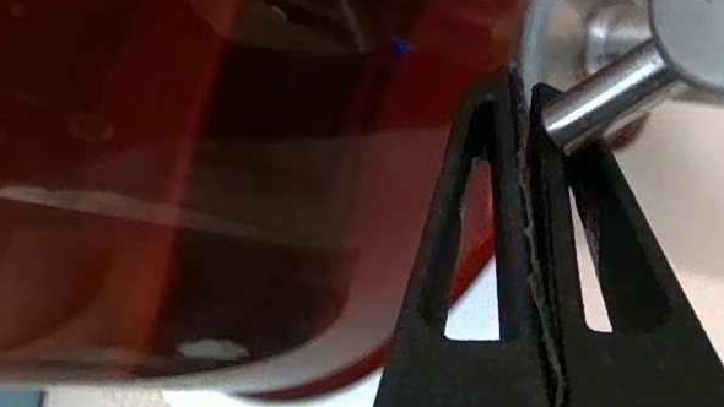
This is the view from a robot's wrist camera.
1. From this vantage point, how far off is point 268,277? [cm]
Estimated at 14.1 centimeters.
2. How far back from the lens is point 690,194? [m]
It's 0.160 meters away.
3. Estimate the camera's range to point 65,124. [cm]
About 10.9 centimeters.
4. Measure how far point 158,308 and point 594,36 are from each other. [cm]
Around 8.4 centimeters, point to point.
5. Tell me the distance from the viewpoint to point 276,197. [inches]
It's roughly 5.2 inches from the lens.
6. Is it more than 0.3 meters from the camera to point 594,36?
no
